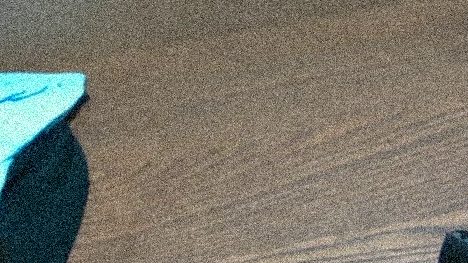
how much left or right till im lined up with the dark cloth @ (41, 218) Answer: To be in line with the dark cloth @ (41, 218), the fingertips should slide 14.1 cm to the left.
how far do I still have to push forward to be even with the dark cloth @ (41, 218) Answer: The forward offset of the dark cloth @ (41, 218) from the gripper's fingertips along the tool axis is 19.8 cm.
